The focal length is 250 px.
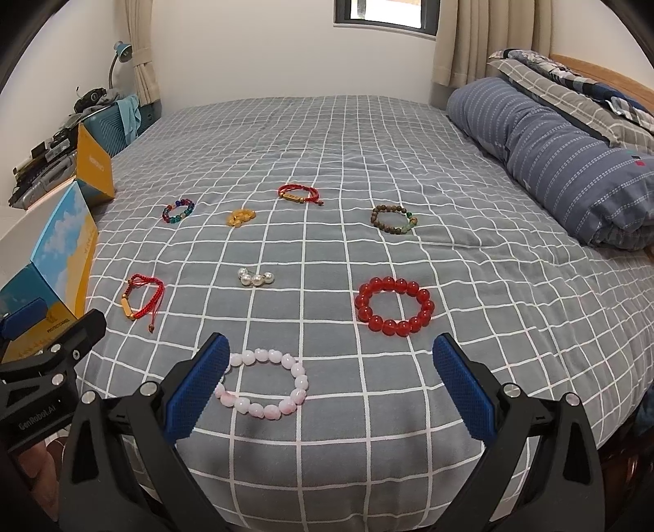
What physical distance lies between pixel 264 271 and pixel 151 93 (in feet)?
4.50

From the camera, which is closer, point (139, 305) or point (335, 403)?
point (335, 403)

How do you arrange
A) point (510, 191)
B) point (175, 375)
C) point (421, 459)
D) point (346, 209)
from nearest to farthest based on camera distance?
1. point (175, 375)
2. point (421, 459)
3. point (346, 209)
4. point (510, 191)

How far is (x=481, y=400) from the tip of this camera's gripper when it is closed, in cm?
8.1

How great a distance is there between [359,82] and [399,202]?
0.95 meters

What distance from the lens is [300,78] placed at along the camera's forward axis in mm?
945

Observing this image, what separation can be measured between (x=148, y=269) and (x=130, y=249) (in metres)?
0.07

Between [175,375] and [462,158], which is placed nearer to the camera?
[175,375]

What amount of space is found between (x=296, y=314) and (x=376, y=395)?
4.07 inches

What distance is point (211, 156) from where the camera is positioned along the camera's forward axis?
23.00 inches

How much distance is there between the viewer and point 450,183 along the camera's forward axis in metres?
0.47

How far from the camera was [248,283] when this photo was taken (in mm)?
253

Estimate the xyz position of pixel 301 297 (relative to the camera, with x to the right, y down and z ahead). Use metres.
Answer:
(-0.032, 0.031, 0.245)

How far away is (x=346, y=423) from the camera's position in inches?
6.19

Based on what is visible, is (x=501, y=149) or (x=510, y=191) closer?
(x=510, y=191)

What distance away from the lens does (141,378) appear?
166 mm

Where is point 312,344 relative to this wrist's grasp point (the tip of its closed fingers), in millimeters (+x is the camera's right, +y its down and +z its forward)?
(-19, 31, 81)

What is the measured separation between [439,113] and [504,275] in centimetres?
98.9

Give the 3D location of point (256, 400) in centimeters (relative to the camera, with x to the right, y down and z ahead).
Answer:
(-5.9, 10.2, 16.7)

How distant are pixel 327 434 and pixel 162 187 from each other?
57.0cm

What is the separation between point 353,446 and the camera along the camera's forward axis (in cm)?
14.5

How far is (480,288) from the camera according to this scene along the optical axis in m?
0.26

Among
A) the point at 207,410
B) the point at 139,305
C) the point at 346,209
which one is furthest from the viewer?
the point at 346,209

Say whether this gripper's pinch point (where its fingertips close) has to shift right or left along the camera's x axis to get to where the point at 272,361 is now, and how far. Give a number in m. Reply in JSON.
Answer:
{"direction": "left", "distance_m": 0.052}

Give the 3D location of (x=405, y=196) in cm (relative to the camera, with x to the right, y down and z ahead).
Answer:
(12.3, -12.0, 40.7)

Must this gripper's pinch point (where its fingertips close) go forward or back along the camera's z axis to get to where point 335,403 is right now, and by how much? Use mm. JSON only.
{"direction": "forward", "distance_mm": 39}

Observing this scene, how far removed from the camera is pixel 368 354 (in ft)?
0.67
